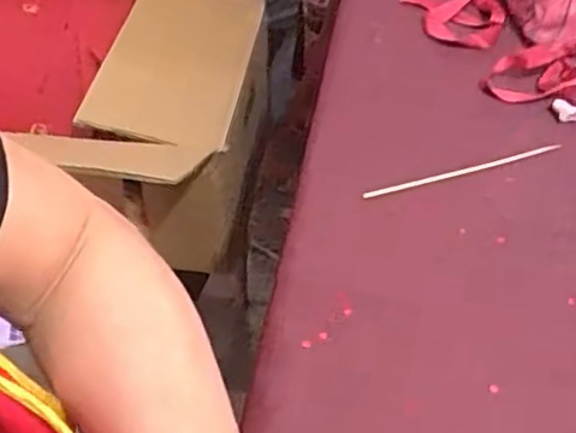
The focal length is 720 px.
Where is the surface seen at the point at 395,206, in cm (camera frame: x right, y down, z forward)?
(9.1, -0.9, 61.0)

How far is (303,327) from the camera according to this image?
1.691 feet

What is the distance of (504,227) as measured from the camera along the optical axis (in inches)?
23.30

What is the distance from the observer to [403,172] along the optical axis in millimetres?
625

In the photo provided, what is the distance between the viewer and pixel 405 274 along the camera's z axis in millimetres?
553

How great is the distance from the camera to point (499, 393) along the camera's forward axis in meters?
0.483

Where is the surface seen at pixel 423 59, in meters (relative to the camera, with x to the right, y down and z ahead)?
(0.145, -0.168, 0.760)

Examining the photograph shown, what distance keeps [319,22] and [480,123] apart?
0.406 meters

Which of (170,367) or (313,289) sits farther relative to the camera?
(313,289)

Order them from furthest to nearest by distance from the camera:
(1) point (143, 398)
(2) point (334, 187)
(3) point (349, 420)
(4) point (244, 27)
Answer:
(4) point (244, 27), (2) point (334, 187), (3) point (349, 420), (1) point (143, 398)

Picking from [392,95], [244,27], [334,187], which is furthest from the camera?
[244,27]

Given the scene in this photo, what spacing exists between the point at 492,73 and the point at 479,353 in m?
0.324

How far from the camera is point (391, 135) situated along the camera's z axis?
665 millimetres

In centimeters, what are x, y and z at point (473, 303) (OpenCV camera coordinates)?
(14.1, 6.6, 54.2)

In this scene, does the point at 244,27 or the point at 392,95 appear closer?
the point at 392,95

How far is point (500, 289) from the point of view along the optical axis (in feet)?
1.804

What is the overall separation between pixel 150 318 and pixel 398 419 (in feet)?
0.759

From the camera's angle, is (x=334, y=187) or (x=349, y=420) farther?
(x=334, y=187)

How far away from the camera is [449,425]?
0.467 meters

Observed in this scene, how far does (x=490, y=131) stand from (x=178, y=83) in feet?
2.477

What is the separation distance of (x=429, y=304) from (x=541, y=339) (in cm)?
8.4

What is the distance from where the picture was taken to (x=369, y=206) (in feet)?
1.998
